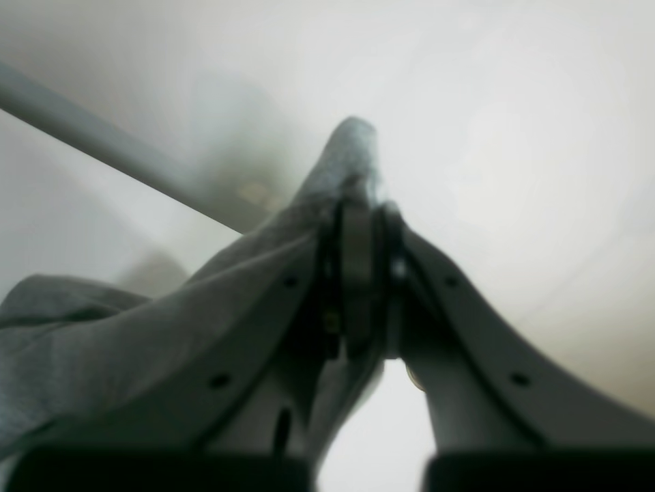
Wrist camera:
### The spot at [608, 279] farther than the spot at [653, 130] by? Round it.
Roughly 15cm.

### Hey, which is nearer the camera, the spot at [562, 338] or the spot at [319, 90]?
The spot at [319, 90].

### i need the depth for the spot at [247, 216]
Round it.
Roughly 64cm.

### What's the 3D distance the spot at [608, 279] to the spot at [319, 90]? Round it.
Roughly 56cm.

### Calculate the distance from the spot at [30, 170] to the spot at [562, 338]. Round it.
Roughly 86cm.

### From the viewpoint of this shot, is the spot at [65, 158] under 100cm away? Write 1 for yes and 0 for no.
1

